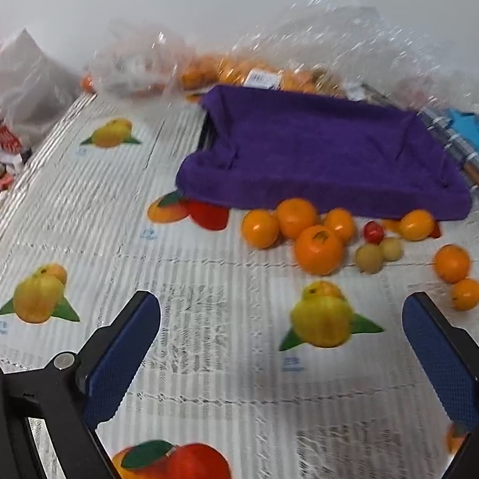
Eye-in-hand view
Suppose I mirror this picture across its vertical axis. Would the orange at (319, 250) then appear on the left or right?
Left.
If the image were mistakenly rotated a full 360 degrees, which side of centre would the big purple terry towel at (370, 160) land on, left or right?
Right.
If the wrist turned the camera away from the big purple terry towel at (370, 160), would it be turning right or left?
Left.
